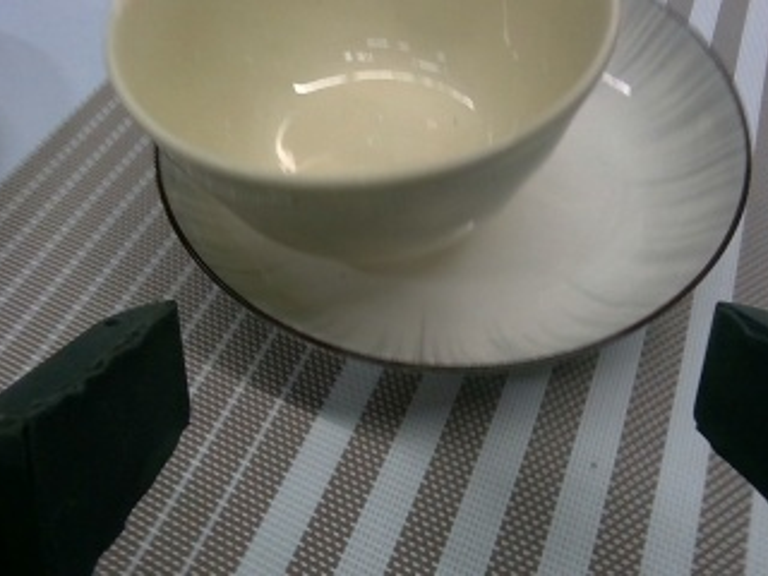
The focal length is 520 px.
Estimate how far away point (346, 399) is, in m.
0.150
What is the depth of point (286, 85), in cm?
18.0
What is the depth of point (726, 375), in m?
0.078
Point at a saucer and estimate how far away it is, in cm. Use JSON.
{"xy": [608, 238], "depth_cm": 16.3}
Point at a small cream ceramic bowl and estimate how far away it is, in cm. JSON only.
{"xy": [363, 116], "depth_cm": 18.7}
